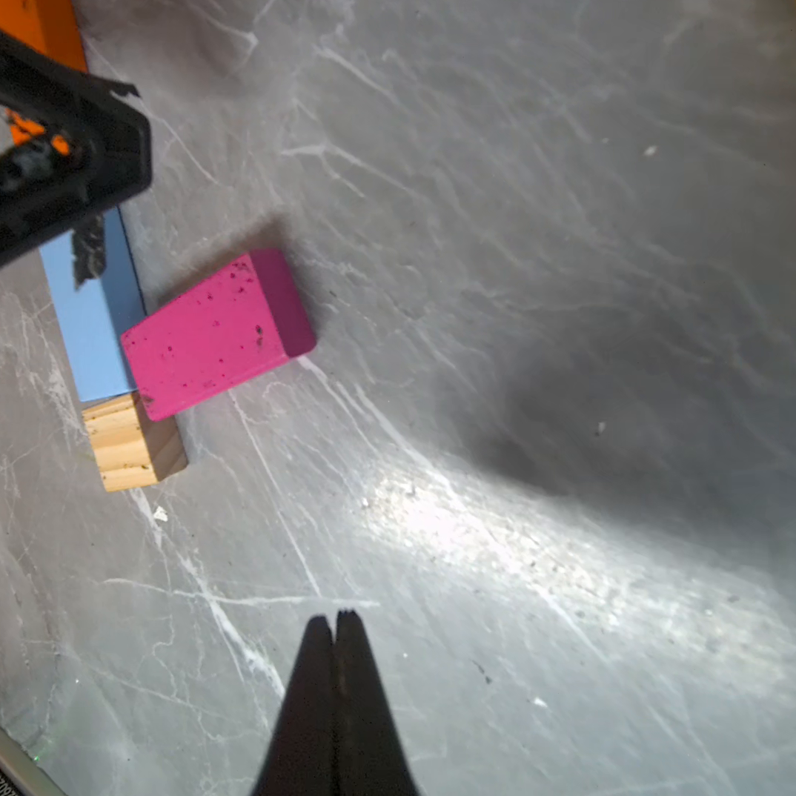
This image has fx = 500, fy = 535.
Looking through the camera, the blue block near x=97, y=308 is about 163 millimeters away.
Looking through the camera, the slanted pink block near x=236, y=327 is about 134 millimeters away.
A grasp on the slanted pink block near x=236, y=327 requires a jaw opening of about 28 millimeters.
